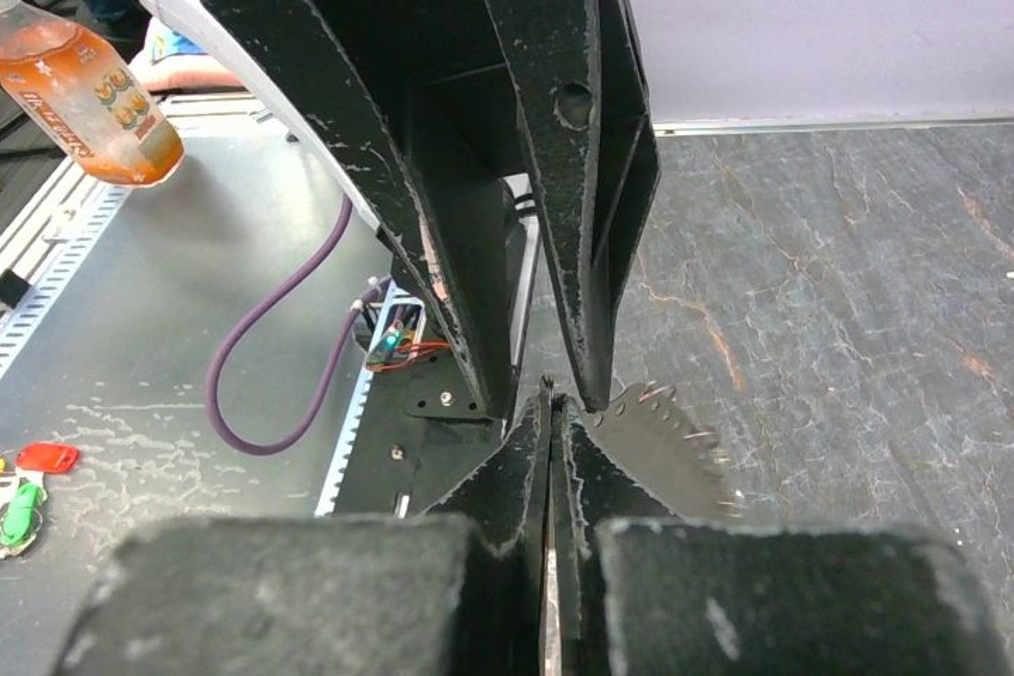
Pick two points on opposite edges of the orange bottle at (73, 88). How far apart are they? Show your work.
Real size ≈ 10.1 cm
Endpoints: (39, 123), (113, 49)
Apparent size = √((113 - 39)² + (123 - 49)²) = 105 px
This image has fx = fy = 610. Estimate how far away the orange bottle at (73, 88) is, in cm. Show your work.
Distance from the camera = focal length · real size / apparent size = 610 · 10.1 / 105 = 58.7 cm
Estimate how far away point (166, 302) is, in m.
0.560
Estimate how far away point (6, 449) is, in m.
0.487
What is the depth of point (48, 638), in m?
0.399
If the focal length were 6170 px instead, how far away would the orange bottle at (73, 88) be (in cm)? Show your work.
Distance from the camera = focal length · real size / apparent size = 6170 · 10.1 / 105 = 593.5 cm
